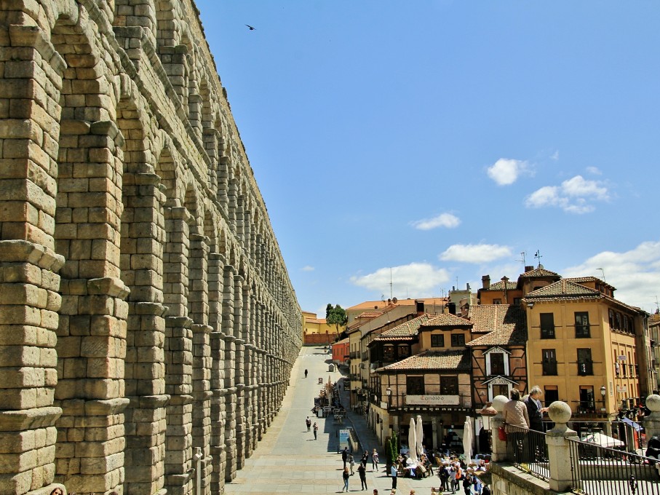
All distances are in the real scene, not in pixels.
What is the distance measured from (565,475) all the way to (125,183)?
419 inches

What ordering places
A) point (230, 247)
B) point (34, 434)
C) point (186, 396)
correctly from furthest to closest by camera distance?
1. point (230, 247)
2. point (186, 396)
3. point (34, 434)

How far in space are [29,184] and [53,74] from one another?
6.21 feet

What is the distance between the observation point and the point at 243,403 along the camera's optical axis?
3363cm

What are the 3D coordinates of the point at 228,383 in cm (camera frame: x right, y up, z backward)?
(-430, -572, -2900)

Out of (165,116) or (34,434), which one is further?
(165,116)

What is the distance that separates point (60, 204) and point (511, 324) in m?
37.1

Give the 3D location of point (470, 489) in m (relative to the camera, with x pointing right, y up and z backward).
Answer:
(6.22, -10.73, -30.74)

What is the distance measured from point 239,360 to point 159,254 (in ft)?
56.4

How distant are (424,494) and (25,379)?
2467 cm

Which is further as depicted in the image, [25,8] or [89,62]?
[89,62]

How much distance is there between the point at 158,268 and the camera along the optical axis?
15572 millimetres

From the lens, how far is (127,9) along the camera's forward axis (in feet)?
53.7

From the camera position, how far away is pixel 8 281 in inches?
359

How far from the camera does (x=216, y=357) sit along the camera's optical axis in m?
26.7

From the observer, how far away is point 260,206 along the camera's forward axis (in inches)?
1831

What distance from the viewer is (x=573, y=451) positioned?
38.8 feet

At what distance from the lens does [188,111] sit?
73.0 ft

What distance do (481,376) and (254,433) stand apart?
13.9m

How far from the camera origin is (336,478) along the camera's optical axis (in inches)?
1301

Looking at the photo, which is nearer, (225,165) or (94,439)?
(94,439)

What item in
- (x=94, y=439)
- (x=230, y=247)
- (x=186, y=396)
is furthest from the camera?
(x=230, y=247)

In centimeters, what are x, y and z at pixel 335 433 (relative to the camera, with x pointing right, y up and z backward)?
(41, -1338, -4968)
